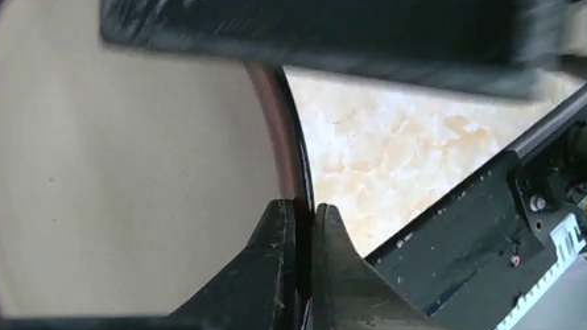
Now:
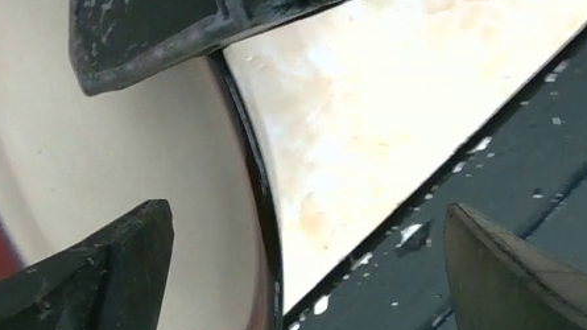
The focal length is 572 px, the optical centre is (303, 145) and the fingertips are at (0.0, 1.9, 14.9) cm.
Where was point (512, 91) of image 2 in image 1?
[372, 249]
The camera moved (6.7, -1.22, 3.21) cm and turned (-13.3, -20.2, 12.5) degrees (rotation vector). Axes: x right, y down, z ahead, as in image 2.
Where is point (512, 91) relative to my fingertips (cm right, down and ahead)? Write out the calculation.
Match in image 1: (372, 249)
Lens distortion: small
With the camera's turn undone = (372, 249) rotated by (13.3, 20.2, -12.5) degrees = (601, 76)
Disparity in x = 601 − 512 = 89 px
Pixels from centre = 601 − 303 = 298 px
Depth = (focal length × move right − pixels from centre × move ahead) ÷ disparity = (572 × 6.7 − 298 × 3.21) ÷ 89 = (3832.4 − 956.58) ÷ 89 = 2875.82 ÷ 89 = 32.3 cm
Right of the camera = (x − centre x) × depth ÷ focal length = (512 − 303) × 32.3 ÷ 572 = 11.8 cm
Down from the camera = (y − centre y) × depth ÷ focal length = (91 − 145) × 32.3 ÷ 572 = -3.0 cm
Offset = (right, down, depth) − fingertips = (11.8, -3.0, 32.3) − (0.0, 1.9, 14.9) = (11.8, -4.9, 17.4) cm
Between the fingers? no
